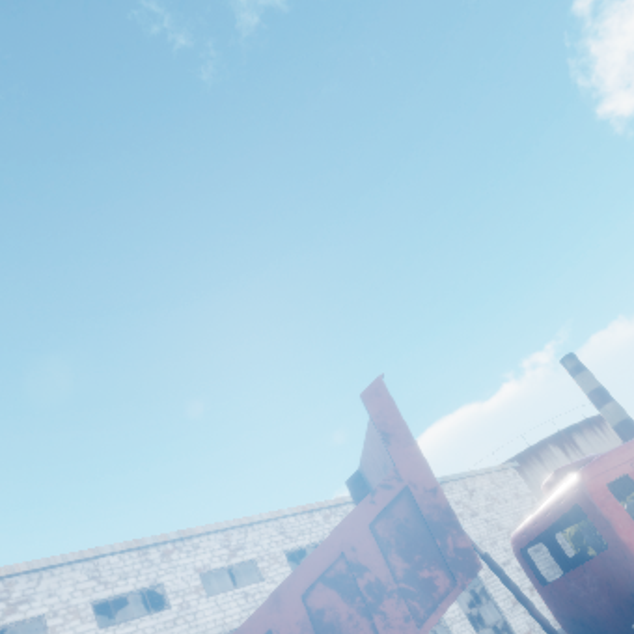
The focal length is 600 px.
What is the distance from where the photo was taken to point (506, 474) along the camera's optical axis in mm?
40343

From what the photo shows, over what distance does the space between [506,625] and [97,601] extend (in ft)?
71.1

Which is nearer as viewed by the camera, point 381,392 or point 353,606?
point 353,606

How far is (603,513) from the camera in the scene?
6807 mm

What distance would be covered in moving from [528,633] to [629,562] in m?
28.4

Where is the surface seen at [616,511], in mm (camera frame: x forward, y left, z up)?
(6787, -3428, -2334)

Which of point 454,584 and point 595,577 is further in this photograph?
point 595,577

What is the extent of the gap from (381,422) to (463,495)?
1235 inches

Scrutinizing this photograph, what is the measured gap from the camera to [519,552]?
29.3 feet

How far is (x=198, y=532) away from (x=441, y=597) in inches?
762

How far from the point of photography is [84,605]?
18869 millimetres

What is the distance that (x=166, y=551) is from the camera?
22.2 metres

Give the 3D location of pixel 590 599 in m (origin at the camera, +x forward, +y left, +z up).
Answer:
(7.55, -3.60, -3.82)

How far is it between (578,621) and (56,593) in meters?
17.4

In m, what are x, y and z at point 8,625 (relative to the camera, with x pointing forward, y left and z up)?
(17.18, 10.03, -10.12)

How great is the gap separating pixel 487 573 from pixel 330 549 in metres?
29.6

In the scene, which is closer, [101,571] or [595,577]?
[595,577]

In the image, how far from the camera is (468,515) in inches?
1365

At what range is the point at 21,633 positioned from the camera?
70.4 feet

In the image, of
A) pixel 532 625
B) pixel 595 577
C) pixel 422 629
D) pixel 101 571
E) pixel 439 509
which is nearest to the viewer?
pixel 422 629

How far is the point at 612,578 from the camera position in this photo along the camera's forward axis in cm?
698

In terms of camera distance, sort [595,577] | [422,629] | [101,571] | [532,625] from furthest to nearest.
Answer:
[532,625]
[101,571]
[595,577]
[422,629]

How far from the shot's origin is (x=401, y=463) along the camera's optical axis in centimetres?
700
